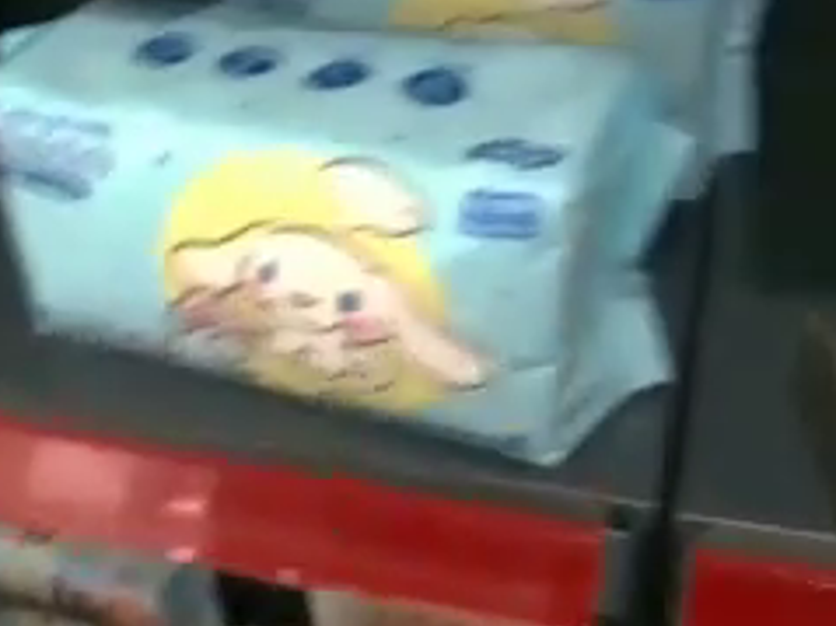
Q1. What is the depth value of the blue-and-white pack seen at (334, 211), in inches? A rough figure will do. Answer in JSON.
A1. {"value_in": 13}

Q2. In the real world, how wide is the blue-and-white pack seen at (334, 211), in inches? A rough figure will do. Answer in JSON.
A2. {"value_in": 5}

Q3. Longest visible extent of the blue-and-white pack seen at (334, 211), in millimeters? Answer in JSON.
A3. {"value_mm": 208}

